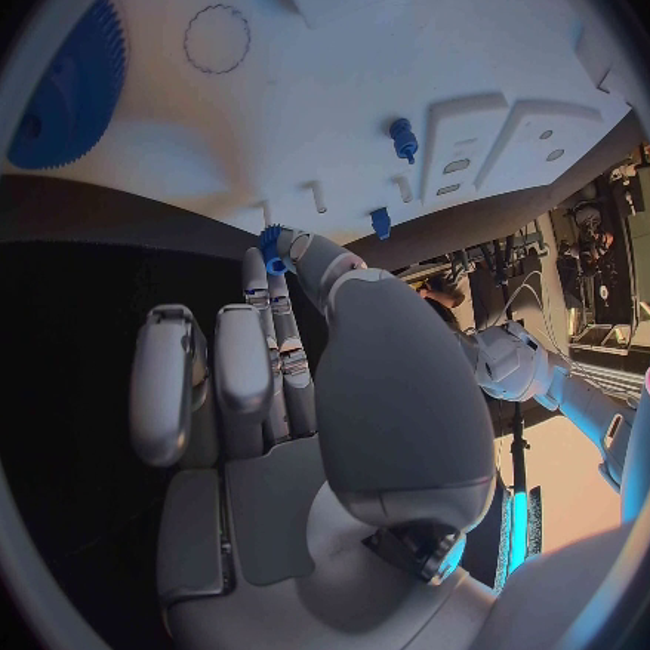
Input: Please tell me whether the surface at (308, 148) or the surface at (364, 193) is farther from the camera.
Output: The surface at (364, 193)
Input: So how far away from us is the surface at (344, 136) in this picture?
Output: Approx. 98 mm
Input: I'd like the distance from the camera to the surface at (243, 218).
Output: Approx. 152 mm
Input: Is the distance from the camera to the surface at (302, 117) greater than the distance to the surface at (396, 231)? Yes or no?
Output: No
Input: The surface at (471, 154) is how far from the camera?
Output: Approx. 107 mm
